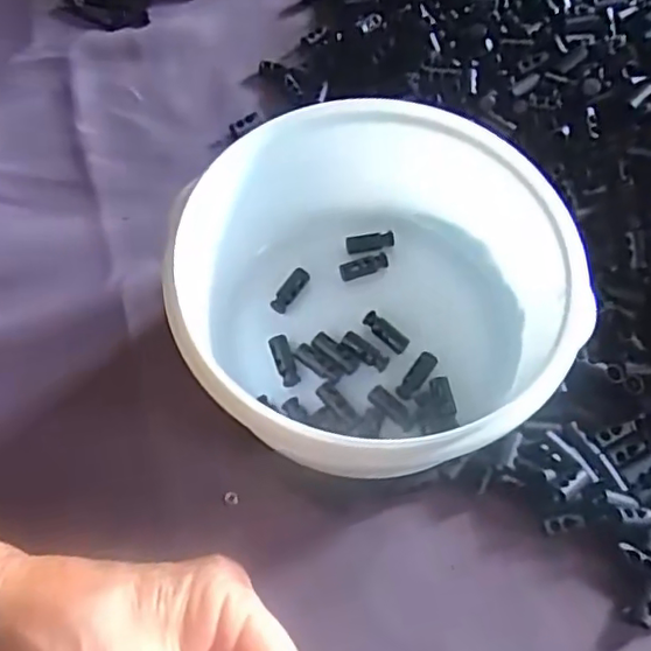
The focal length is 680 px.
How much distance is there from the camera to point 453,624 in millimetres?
277

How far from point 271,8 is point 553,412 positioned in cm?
30.5

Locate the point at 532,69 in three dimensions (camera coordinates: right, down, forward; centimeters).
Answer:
(10.9, -13.5, 35.9)

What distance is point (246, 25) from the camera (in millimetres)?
428

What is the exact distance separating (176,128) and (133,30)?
82mm

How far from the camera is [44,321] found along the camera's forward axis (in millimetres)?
332

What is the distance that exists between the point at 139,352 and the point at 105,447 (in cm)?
4.6

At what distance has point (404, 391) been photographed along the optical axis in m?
0.32

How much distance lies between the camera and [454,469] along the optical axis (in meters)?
0.30

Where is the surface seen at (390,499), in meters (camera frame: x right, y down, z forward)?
(0.028, 0.077, 0.301)

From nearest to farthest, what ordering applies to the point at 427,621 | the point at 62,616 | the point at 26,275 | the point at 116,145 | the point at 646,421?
the point at 62,616
the point at 427,621
the point at 646,421
the point at 26,275
the point at 116,145

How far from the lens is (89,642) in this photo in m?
0.20

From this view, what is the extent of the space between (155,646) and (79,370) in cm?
15.1

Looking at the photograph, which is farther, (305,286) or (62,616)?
(305,286)

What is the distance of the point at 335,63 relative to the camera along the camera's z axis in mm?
402

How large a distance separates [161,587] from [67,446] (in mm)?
115

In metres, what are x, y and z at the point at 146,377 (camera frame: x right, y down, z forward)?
(-0.084, 0.024, 0.322)

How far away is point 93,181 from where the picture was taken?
0.38 meters

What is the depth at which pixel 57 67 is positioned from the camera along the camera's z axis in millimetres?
407

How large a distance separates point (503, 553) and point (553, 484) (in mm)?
36

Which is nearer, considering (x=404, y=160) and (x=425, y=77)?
(x=404, y=160)

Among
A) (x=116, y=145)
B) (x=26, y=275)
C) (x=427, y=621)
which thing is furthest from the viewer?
(x=116, y=145)

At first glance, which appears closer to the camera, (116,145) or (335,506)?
(335,506)
